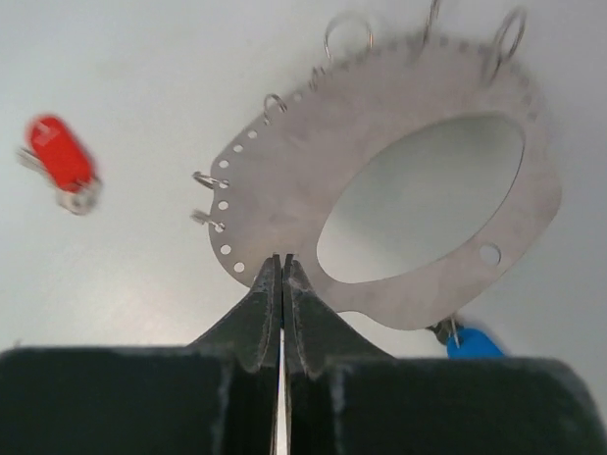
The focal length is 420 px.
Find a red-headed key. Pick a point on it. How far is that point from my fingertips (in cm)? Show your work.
Where the fingertips would meet: at (282, 267), depth: about 14.9 cm
Red-headed key: at (56, 156), depth: about 23.5 cm
Ahead = object depth - fingertip depth = 23.5 - 14.9 = 8.6 cm
Right of the fingertips: about -12.7 cm
Down from the fingertips: about -5.2 cm
Straight-line distance = sqrt(ahead^2 + right^2 + down^2) = sqrt(8.6^2 + (-12.7)^2 + (-5.2)^2) = 16.2 cm
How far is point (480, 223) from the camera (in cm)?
21.7
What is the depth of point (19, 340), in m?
0.24
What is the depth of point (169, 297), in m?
0.23
